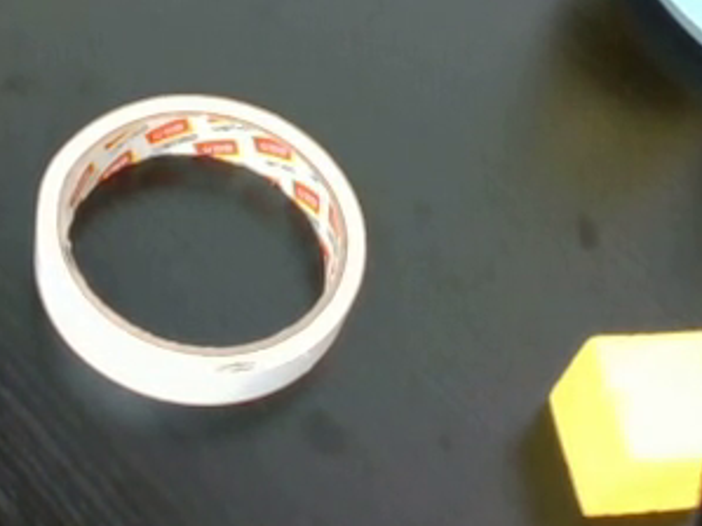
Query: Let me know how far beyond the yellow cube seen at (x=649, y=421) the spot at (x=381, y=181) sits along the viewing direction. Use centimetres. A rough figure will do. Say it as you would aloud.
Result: six centimetres
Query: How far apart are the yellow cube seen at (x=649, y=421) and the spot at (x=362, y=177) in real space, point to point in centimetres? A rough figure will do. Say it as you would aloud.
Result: eleven centimetres
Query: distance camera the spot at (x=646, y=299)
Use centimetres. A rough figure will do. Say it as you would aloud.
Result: forty-one centimetres
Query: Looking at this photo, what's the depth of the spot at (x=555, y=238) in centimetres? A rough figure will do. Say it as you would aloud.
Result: forty-two centimetres
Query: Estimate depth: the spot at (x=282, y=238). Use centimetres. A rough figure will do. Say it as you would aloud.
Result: thirty-nine centimetres
